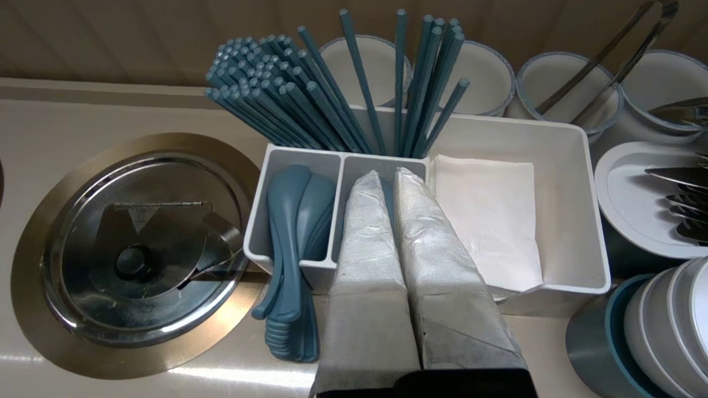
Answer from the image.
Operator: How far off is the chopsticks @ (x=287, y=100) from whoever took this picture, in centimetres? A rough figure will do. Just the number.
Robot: 28
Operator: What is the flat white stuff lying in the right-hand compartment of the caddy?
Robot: Paper napkins
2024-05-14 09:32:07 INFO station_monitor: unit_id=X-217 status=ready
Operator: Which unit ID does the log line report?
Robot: X-217
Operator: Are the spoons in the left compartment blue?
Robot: Yes, they are blue.
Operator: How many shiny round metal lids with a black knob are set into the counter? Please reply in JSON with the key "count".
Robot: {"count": 1}
